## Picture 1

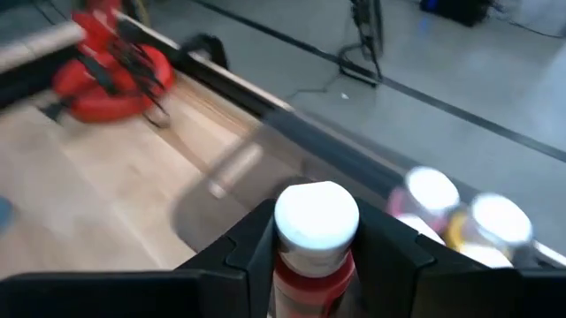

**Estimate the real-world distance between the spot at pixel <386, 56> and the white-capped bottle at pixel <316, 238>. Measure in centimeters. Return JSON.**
{"estimate_cm": 204.7}

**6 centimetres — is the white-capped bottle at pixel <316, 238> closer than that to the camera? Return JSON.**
{"estimate": false}

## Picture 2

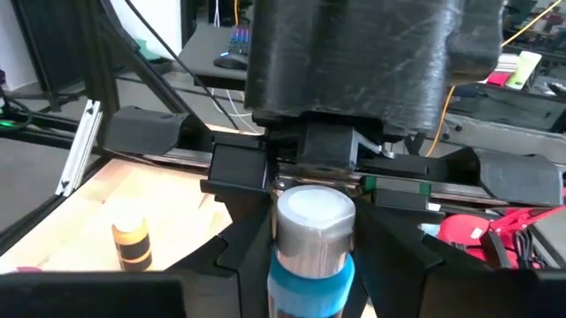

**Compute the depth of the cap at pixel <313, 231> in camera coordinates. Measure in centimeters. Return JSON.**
{"estimate_cm": 8.8}

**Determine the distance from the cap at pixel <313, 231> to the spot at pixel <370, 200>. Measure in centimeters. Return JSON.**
{"estimate_cm": 4.3}

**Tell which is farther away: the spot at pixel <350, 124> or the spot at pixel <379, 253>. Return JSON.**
{"estimate": "spot at pixel <350, 124>"}

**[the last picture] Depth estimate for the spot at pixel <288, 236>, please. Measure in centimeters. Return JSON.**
{"estimate_cm": 9.2}

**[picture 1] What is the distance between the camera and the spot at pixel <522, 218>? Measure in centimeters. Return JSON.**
{"estimate_cm": 15.1}

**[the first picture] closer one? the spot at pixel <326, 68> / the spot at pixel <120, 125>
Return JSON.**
{"estimate": "spot at pixel <120, 125>"}

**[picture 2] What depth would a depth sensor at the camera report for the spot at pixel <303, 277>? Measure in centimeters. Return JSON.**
{"estimate_cm": 9.5}

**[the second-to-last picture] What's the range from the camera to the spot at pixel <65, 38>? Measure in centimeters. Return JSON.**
{"estimate_cm": 48.4}

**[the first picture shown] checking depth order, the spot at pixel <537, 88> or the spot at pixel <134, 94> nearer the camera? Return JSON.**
{"estimate": "spot at pixel <134, 94>"}

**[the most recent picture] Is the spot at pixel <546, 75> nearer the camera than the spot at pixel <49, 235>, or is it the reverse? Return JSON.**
{"estimate": "spot at pixel <49, 235>"}

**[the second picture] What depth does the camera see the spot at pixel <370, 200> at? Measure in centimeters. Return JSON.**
{"estimate_cm": 12.2}

